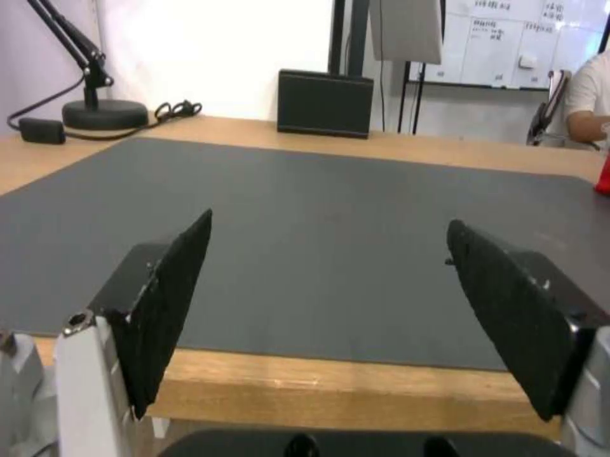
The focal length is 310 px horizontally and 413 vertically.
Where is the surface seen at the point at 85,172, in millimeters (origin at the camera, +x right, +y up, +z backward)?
(-267, 53, -375)

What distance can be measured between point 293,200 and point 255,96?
0.487 meters

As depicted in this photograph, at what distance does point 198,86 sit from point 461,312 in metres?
0.730

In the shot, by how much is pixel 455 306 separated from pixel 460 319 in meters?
0.012

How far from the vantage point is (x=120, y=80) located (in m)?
0.756

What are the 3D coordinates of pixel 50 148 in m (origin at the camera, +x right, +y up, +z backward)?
(-0.366, 0.088, -0.442)

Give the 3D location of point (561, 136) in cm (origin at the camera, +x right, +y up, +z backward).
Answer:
(157.6, 43.2, -189.2)

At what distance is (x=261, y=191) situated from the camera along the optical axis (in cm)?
37.5

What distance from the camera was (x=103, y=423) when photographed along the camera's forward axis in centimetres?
5.8

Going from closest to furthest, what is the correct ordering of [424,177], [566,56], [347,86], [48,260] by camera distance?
[48,260] → [424,177] → [347,86] → [566,56]

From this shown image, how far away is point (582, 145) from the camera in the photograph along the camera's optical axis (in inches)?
68.40

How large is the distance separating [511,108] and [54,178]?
11.876 feet

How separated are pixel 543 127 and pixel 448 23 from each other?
108.5 centimetres

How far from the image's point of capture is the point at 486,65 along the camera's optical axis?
2.756m

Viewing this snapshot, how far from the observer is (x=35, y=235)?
0.252m

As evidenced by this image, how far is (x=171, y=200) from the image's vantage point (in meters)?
0.333

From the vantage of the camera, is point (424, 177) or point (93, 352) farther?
point (424, 177)

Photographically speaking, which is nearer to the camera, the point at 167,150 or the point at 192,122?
the point at 167,150

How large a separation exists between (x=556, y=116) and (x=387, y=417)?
2510mm

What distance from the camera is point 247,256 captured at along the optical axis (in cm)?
25.8

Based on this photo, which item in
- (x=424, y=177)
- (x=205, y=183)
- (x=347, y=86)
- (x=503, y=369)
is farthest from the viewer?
(x=347, y=86)

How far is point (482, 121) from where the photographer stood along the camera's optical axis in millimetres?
3043

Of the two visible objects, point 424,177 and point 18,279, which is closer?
point 18,279
